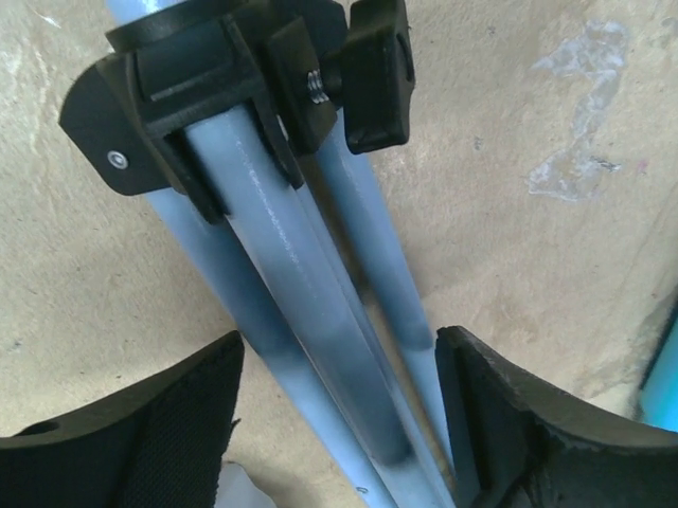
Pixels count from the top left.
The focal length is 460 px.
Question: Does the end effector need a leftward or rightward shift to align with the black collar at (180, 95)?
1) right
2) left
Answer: 2)

